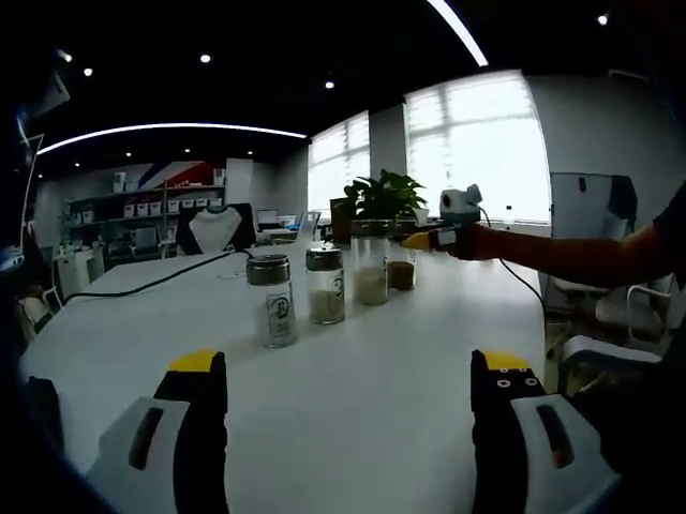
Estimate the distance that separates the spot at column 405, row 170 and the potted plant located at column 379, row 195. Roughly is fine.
Looks like 1.89 m.
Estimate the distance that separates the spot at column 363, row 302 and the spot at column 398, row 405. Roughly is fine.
approx 0.20 m
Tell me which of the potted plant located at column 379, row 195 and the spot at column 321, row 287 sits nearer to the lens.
I'd say the spot at column 321, row 287.
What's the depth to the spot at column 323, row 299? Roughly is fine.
It's roughly 0.26 m from the lens.
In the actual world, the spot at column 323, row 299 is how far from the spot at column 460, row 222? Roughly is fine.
They're about 0.28 m apart.
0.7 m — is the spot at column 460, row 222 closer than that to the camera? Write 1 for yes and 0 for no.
1
